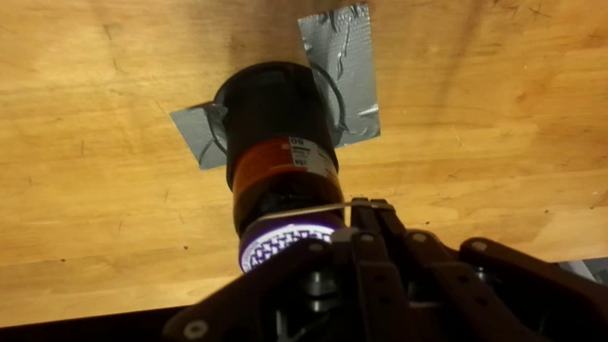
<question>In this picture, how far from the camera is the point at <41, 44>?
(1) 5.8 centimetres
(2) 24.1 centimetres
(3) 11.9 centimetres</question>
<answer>2</answer>
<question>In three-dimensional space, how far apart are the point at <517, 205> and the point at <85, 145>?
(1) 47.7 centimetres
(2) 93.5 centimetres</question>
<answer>1</answer>
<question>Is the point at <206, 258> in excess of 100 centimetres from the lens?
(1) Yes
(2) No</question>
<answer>2</answer>
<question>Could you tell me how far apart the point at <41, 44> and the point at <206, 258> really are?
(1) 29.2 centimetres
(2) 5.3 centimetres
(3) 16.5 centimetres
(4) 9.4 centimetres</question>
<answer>1</answer>
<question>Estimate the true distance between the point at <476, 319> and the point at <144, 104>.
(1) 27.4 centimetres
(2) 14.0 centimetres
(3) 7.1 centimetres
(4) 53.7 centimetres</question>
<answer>1</answer>
